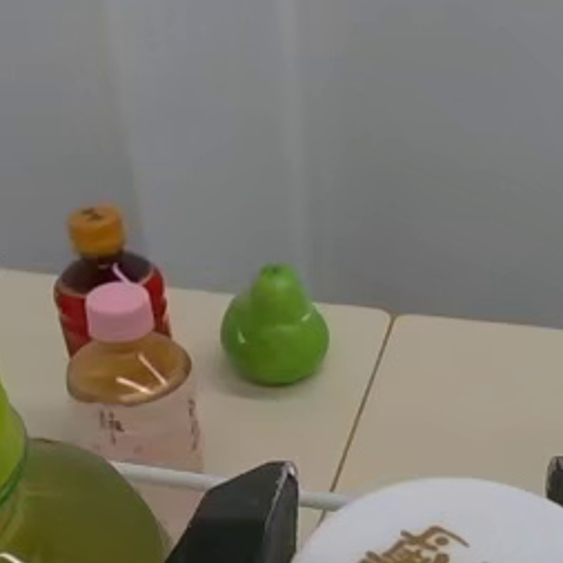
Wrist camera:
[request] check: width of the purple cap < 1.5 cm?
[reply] No.
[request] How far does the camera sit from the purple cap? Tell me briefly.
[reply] 40.0 cm.
